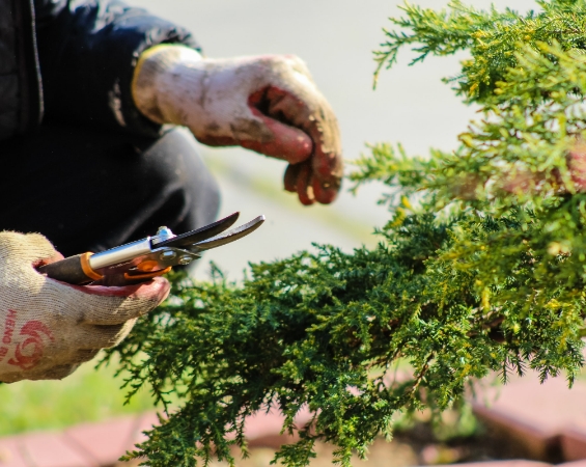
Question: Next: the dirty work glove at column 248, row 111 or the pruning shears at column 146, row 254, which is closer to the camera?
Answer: Going with the pruning shears.

